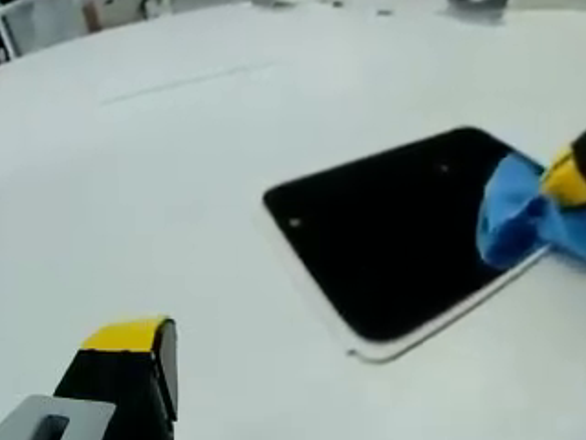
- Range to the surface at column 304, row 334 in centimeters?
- The surface at column 304, row 334 sits about 22 cm away.
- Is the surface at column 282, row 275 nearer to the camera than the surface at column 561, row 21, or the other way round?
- The surface at column 282, row 275 is nearer.
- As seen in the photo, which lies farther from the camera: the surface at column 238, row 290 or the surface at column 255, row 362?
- I'd go with the surface at column 238, row 290.
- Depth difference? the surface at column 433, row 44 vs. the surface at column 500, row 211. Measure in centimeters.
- Close to 38 cm.
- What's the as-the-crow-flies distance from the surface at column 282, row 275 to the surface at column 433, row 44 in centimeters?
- Looks like 56 cm.
